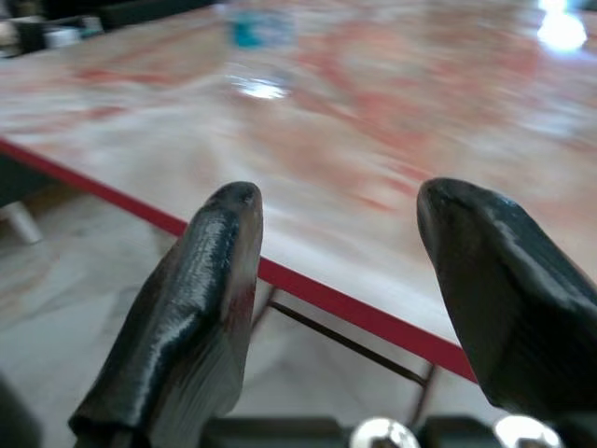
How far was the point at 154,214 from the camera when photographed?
0.724 feet

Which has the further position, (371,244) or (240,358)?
(371,244)

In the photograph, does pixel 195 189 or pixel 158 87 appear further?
pixel 158 87

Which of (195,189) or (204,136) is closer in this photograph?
(195,189)

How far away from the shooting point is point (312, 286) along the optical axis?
0.566 feet

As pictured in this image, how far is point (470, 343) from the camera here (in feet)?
0.250

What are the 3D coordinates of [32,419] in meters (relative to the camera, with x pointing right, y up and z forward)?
(-0.567, -0.430, 0.811)

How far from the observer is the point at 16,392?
86.1cm

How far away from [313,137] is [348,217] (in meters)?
0.096

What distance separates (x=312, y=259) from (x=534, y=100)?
261mm

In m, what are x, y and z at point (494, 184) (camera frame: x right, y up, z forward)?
(0.115, 0.020, 0.221)

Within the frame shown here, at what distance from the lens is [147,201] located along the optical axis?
0.225 m

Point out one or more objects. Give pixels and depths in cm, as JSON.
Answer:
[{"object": "bottle", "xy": [256, 29], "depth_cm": 31.2}]

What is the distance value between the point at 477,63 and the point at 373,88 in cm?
13.2

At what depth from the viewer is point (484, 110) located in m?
0.302

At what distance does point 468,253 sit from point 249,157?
20.5 centimetres

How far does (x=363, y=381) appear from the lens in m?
0.853

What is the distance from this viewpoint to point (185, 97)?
35.8 centimetres
